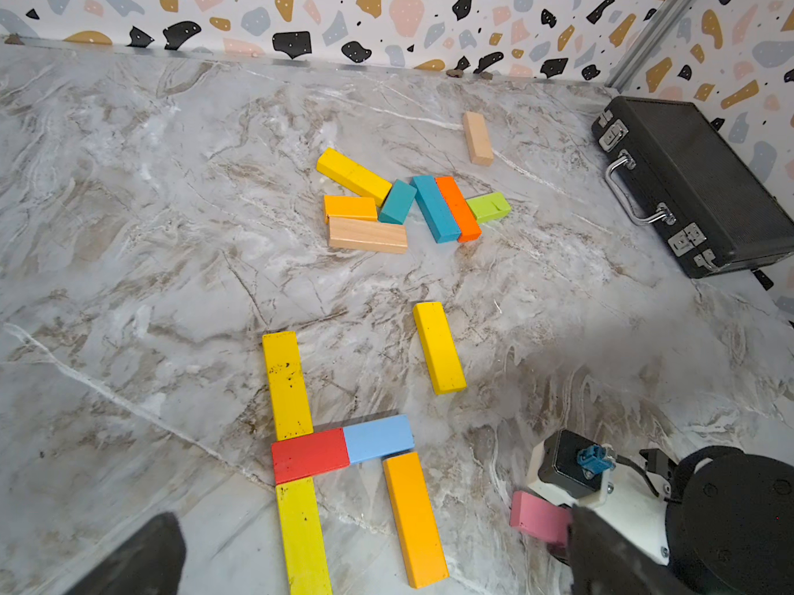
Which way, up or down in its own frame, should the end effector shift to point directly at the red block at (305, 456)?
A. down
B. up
A. down
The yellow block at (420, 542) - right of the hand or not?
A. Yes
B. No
A. Yes
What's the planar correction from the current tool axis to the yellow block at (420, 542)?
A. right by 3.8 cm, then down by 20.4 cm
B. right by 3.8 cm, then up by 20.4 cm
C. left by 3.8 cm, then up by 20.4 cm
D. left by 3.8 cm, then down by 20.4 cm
A. right by 3.8 cm, then down by 20.4 cm
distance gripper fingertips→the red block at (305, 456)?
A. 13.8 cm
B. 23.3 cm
B. 23.3 cm
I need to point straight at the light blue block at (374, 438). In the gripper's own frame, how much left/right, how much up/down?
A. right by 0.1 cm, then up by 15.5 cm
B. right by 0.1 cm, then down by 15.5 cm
B. right by 0.1 cm, then down by 15.5 cm
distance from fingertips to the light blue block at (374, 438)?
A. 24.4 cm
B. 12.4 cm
A. 24.4 cm
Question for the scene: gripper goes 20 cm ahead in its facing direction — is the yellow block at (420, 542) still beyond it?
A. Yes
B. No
B. No
